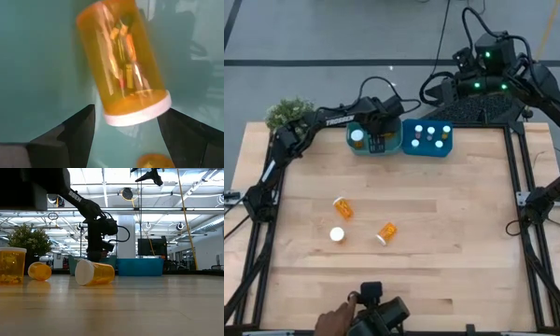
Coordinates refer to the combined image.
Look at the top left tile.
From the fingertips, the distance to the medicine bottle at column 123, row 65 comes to 4 cm.
